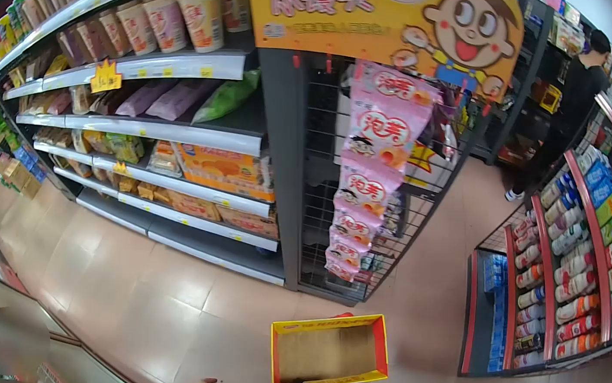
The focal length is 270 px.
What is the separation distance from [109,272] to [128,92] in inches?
53.25

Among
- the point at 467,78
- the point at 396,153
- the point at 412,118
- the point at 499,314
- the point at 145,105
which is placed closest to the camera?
the point at 467,78

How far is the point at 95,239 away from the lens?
1.502 metres

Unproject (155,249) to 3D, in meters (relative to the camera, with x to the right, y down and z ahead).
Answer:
(-0.962, 0.369, 1.484)

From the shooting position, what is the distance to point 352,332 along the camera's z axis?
0.860 m

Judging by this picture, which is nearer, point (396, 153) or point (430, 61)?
point (430, 61)

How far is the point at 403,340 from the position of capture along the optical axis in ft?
4.070

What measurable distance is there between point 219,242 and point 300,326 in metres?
0.731

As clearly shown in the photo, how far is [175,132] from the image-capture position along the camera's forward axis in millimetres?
582

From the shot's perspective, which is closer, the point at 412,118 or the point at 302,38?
the point at 302,38

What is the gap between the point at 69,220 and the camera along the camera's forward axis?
1.529m

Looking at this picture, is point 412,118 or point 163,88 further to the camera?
point 163,88

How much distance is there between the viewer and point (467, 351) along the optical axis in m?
0.998

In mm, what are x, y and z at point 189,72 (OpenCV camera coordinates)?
(-213, -228, 428)

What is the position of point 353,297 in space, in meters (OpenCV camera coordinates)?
(0.241, 0.507, 1.208)

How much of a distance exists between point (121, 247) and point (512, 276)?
2292mm

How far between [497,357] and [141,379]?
185.4 centimetres

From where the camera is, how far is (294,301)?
4.371 feet

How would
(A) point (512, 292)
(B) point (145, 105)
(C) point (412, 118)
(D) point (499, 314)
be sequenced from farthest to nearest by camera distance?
(D) point (499, 314)
(A) point (512, 292)
(B) point (145, 105)
(C) point (412, 118)

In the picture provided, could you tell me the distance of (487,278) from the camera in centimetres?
115.3

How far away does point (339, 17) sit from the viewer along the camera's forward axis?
0.901 feet

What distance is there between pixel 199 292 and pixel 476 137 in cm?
225.3

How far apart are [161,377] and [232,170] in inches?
47.12
